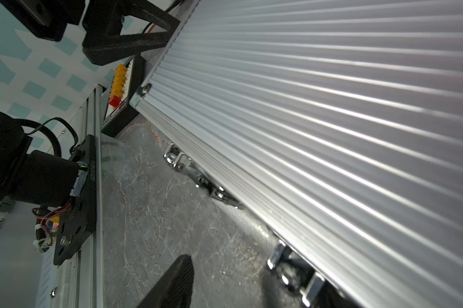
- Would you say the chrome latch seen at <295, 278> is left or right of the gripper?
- right
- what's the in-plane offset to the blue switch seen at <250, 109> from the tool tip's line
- No blue switch in view, so I can't say.
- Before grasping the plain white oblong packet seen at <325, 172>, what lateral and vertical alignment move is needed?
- The camera can't see the plain white oblong packet from here.
